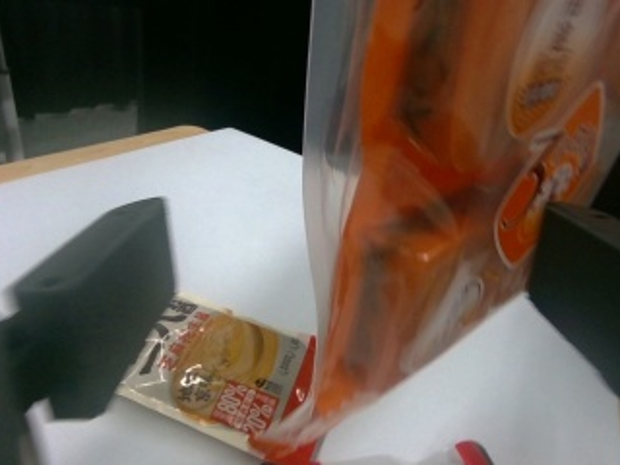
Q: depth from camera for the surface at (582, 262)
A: 82 mm
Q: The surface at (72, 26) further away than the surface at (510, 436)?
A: yes
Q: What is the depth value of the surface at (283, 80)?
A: 1222 mm
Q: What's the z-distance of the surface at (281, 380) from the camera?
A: 237 mm
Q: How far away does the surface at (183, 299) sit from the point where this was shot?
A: 274 mm
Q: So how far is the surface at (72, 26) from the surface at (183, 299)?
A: 2302 mm
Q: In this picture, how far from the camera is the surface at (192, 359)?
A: 233 mm
